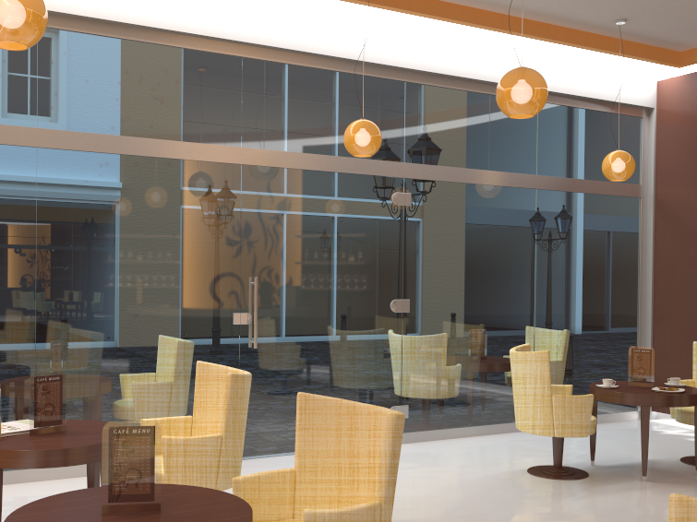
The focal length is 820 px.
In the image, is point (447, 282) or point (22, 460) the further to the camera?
point (447, 282)

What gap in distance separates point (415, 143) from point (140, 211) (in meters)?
2.73

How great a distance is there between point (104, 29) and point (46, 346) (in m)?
2.47

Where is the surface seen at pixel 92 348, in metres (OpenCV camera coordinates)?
(-1.97, 0.67, 6.25)

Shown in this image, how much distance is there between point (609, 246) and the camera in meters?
9.05

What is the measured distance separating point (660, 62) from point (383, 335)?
13.8 feet

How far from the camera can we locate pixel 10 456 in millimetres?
3964

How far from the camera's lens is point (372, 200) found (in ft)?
24.7

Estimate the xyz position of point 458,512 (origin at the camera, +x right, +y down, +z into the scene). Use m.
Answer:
(0.73, 1.67, 5.40)

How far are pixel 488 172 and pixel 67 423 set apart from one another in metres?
4.97

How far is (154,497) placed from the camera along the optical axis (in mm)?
2945

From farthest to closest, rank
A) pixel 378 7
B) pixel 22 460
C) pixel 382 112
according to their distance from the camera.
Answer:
pixel 382 112
pixel 378 7
pixel 22 460

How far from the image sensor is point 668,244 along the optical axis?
9107mm

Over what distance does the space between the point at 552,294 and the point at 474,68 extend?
2.47 meters

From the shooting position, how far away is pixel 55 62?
20.2 feet

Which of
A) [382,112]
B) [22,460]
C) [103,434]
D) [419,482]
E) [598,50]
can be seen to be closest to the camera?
[103,434]

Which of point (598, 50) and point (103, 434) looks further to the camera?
point (598, 50)

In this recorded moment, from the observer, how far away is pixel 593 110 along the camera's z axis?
352 inches

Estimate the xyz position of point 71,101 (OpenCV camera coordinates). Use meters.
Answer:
(-2.10, -1.21, 6.21)

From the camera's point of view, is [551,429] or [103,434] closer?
[103,434]

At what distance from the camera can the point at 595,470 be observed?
668 centimetres

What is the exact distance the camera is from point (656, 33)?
8224 mm

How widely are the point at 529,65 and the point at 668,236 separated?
8.24 feet
